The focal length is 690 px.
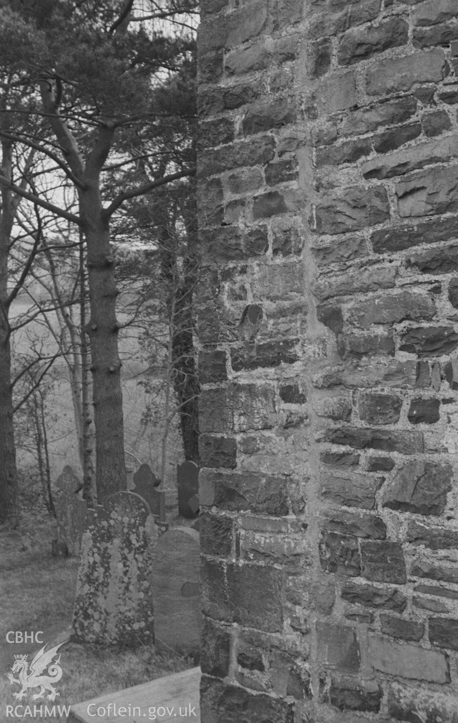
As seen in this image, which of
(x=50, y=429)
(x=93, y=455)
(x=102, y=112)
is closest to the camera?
(x=102, y=112)

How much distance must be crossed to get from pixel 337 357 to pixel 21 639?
192 inches

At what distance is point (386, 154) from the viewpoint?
301 cm

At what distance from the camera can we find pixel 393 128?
9.84ft

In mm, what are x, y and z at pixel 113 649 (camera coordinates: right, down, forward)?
(-938, 2348, 5637)

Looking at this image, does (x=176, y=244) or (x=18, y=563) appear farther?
(x=176, y=244)

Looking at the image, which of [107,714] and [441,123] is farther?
[107,714]

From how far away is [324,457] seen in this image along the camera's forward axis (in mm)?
3160

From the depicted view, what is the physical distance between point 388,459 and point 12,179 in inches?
495

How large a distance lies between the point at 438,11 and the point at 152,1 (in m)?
7.69

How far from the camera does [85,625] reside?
5742 millimetres

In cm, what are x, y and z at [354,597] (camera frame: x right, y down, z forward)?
(55, 104, 304)

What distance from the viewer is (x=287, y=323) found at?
3.28 m

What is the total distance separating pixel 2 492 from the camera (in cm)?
1282

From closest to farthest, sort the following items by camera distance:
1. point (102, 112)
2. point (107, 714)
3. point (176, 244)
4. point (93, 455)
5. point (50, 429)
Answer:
point (107, 714)
point (102, 112)
point (176, 244)
point (93, 455)
point (50, 429)

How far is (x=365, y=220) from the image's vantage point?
121 inches

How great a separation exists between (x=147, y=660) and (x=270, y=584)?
2.64 metres

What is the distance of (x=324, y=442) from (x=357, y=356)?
1.40 feet

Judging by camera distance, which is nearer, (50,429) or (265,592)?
(265,592)

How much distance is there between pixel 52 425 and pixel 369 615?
49.6 ft

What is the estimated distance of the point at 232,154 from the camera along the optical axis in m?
3.47

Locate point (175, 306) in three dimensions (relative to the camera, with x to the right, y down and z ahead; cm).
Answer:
(-106, -111, 1381)

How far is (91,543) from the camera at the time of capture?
5781 millimetres
